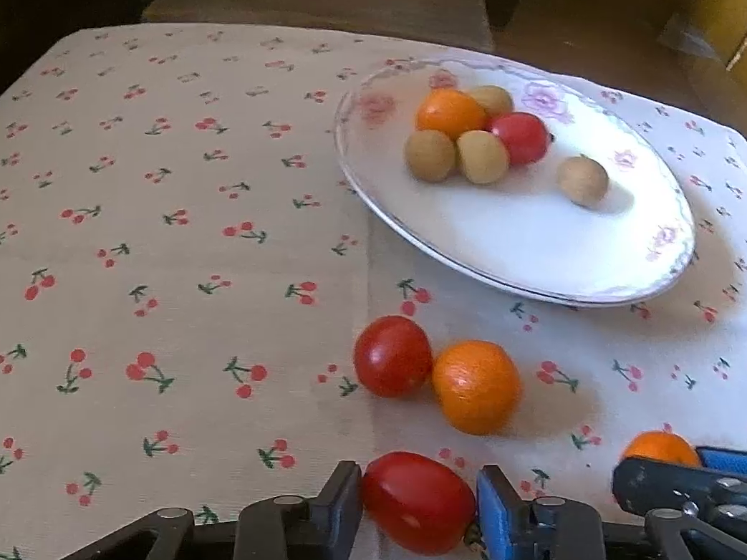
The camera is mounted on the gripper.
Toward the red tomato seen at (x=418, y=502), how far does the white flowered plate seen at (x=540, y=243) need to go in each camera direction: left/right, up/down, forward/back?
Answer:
left by 58 millimetres, down by 94 millimetres, back by 108 millimetres
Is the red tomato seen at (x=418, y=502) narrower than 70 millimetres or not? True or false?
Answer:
true
